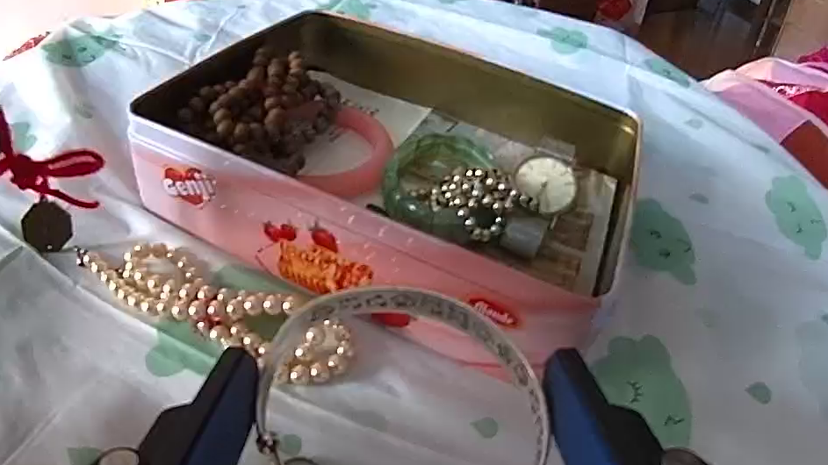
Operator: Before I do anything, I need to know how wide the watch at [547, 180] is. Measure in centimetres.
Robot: 3.0 centimetres.
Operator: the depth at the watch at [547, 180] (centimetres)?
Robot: 23.4 centimetres.
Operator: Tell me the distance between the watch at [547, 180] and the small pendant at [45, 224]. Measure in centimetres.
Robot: 21.4 centimetres.
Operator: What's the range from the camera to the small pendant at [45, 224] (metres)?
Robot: 0.181 metres.
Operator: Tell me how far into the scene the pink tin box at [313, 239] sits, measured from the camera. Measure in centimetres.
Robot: 17.8 centimetres.
